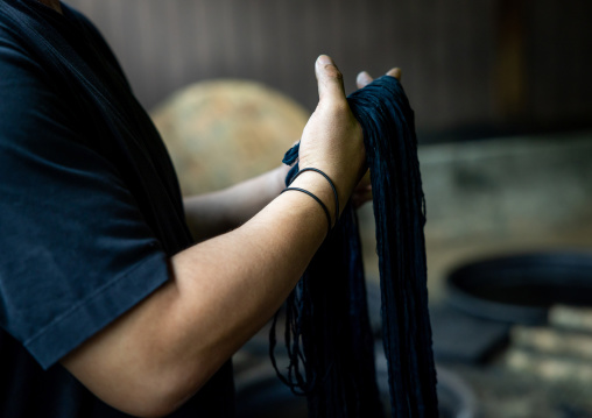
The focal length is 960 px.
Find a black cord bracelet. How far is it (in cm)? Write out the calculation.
Location: (330, 184)
Endpoints: (307, 168), (338, 219)
Size in pixels = sqrt((338 - 307)^2 + (219 - 168)^2) = 60 px
Actual size ≈ 6.3 cm
Depth = focal length * actual size / size in pixels = 960 * 6.3 / 60 = 100.8 cm
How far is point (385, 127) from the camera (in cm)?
110.0
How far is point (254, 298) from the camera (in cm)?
93.2
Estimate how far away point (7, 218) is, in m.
0.86
